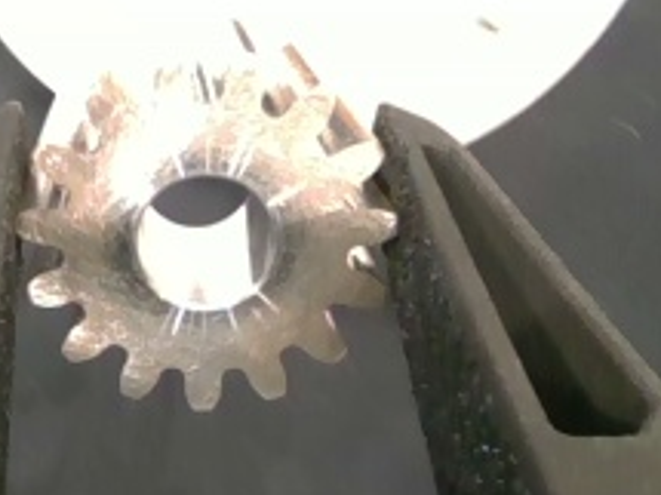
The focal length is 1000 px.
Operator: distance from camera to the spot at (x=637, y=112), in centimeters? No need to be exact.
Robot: About 20 centimeters
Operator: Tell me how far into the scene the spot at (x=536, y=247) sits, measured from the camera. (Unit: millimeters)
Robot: About 99 millimeters
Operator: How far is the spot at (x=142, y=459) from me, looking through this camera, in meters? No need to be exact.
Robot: About 0.21 meters
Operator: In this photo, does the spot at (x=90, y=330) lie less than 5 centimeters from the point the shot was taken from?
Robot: No
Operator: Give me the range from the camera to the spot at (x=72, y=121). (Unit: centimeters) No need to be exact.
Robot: About 10 centimeters
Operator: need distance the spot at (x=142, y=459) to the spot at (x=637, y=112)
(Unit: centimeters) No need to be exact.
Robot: About 12 centimeters
